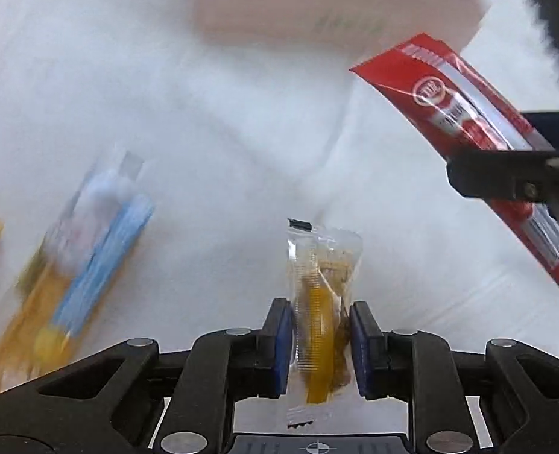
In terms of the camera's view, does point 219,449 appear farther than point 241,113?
No

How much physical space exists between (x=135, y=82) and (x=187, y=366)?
0.668 ft

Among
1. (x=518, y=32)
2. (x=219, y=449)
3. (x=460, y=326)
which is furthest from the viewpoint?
(x=518, y=32)

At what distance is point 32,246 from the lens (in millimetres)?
190

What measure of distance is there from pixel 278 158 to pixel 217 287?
0.266ft

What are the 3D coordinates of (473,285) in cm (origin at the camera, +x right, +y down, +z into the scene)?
(11.2, 3.5, 24.4)

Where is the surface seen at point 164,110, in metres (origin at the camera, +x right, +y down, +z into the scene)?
(-0.065, -0.064, 0.240)

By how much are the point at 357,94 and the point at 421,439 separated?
252 mm

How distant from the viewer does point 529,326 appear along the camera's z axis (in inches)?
9.54

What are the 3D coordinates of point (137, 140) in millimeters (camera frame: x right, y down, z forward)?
(-76, -45, 228)

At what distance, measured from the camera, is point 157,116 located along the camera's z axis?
237 millimetres

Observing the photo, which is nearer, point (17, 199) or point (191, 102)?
point (17, 199)

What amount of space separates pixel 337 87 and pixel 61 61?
17.6 cm

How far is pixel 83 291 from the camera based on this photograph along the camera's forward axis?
0.170 metres

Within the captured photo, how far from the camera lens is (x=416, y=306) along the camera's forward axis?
0.752ft

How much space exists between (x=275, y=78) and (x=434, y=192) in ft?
0.398

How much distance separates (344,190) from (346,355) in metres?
0.131

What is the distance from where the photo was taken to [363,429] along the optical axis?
19.4cm

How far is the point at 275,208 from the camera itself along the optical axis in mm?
232

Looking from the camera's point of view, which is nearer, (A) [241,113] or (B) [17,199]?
(B) [17,199]

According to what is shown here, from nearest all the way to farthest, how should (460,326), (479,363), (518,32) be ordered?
(479,363) → (460,326) → (518,32)

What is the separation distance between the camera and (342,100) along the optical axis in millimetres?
277

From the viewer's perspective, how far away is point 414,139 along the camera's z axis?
0.914 ft
